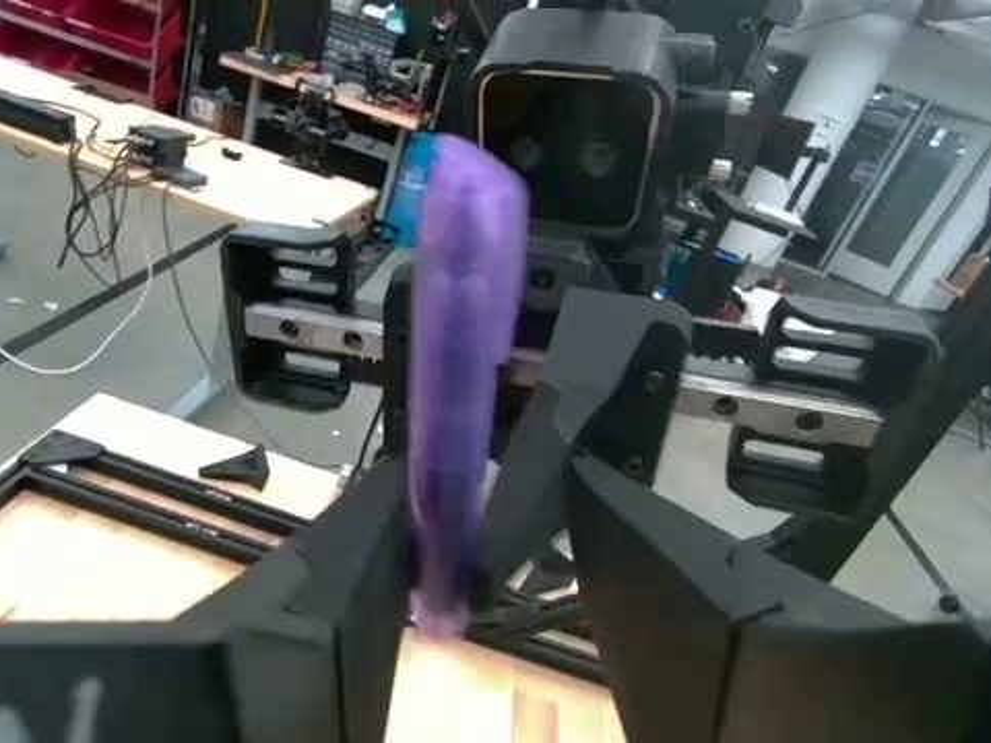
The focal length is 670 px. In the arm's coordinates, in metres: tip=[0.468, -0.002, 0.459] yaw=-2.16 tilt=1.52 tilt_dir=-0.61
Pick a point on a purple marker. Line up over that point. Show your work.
Purple marker: at (471, 248)
Where the gripper would land: (477, 534)
Offset right in the image: about -0.018 m
Offset up in the image: about -0.009 m (measured in the arm's xy plane; from this camera angle, the point appears above the landing spot)
Image right, in the arm's axes = (cos(yaw), sin(yaw)) = (cos(-2.16), sin(-2.16)) = (-0.556, -0.831)
Image up, in the arm's axes = (-sin(yaw), cos(yaw)) = (0.831, -0.556)
Move = offset right * image right + offset up * image up = -0.018 * (-0.556, -0.831) + (-0.009) * (0.831, -0.556) = (0.003, 0.020) m
New position = tip + move = (0.468, -0.002) + (0.003, 0.020) = (0.471, 0.018) m
Distance to move = sqrt(0.003^2 + 0.020^2) = 0.02022 m
Lined up before moving (within 0.02 m)? 0.02022 >= 0.02, so no
